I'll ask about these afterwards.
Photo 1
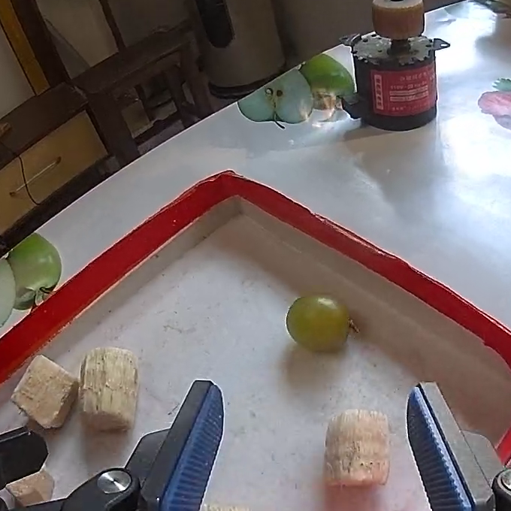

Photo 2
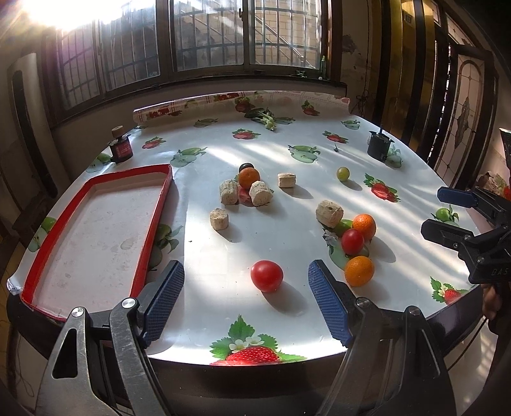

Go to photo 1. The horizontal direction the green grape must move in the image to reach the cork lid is right.
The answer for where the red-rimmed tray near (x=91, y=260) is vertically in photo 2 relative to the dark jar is down.
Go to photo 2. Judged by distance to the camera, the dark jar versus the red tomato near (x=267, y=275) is farther.
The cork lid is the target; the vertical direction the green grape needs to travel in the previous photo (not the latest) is up.
